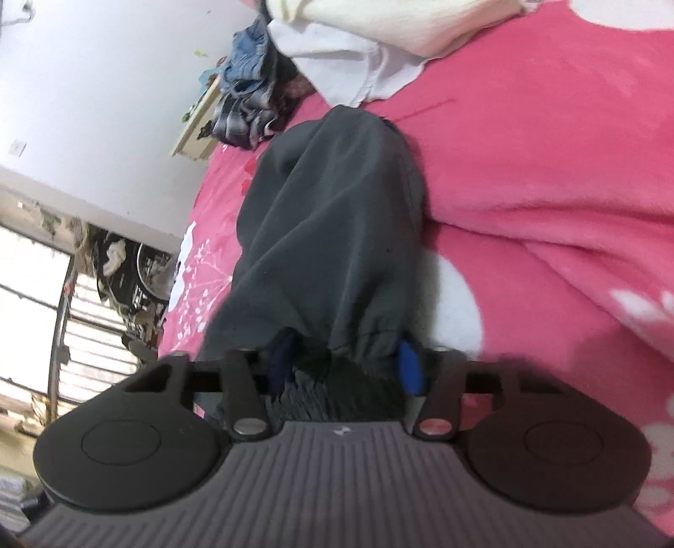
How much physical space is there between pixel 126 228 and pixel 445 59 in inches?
66.36

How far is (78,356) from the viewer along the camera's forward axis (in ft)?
6.667

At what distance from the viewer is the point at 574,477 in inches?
1.44

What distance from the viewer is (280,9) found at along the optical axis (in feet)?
0.670

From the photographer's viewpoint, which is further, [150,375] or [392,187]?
[392,187]

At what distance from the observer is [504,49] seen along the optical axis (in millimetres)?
163

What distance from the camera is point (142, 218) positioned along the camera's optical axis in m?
1.343

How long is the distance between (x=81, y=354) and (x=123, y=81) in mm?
2340

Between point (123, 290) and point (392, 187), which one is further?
point (123, 290)

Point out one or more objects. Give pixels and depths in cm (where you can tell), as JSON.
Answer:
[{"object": "white wall", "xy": [105, 84], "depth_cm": 106.0}, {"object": "barred window", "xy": [55, 316]}, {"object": "trousers", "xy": [333, 236], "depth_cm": 14.8}, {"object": "blanket", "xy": [548, 169], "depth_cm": 13.0}]

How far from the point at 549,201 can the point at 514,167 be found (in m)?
0.031

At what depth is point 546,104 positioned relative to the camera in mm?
136

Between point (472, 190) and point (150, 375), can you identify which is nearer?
point (150, 375)

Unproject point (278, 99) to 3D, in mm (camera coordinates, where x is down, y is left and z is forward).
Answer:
(-228, 85, 364)

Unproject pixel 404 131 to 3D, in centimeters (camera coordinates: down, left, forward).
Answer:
(-10.9, -4.8, 22.2)

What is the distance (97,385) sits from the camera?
83.88 inches

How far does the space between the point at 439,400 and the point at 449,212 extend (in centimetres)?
12.3

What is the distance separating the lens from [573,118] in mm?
122
